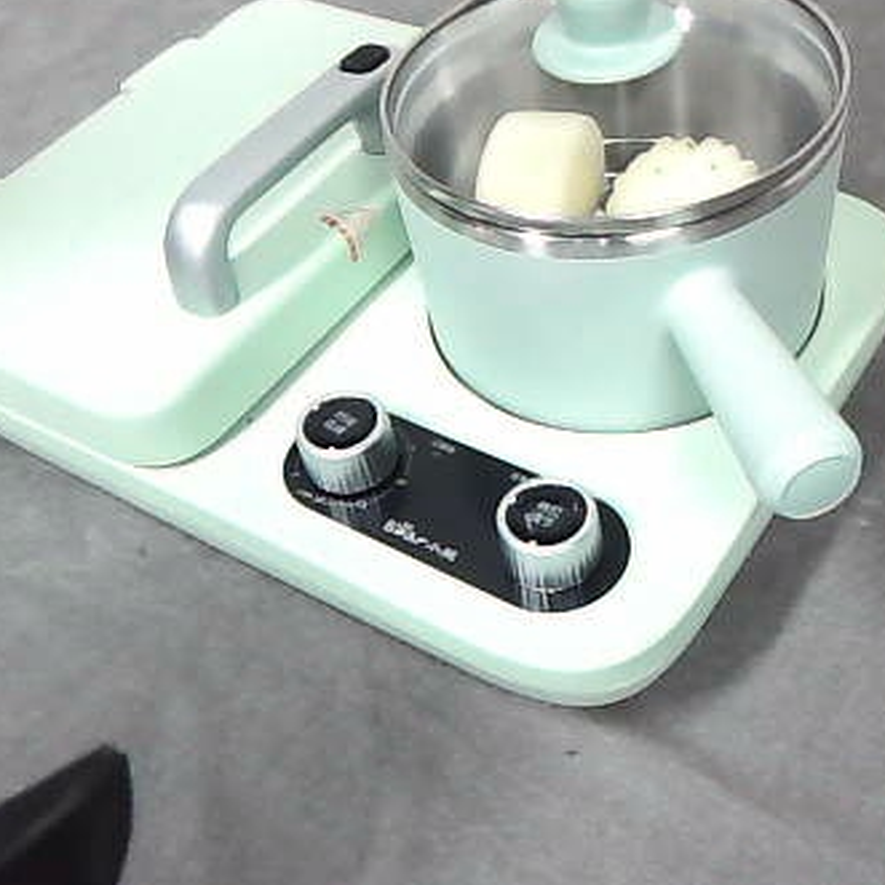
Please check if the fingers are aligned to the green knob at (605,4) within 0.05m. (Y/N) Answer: N.
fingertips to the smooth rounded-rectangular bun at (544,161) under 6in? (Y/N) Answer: N.
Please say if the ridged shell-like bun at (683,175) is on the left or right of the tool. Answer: Right.
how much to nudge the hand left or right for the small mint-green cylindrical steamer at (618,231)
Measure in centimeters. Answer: Right 3.0cm.
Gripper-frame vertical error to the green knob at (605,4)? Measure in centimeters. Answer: Up 7.8cm.
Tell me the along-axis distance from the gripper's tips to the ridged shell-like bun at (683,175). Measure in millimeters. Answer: 323mm.
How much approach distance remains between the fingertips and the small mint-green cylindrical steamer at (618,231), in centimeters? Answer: 26.0cm.
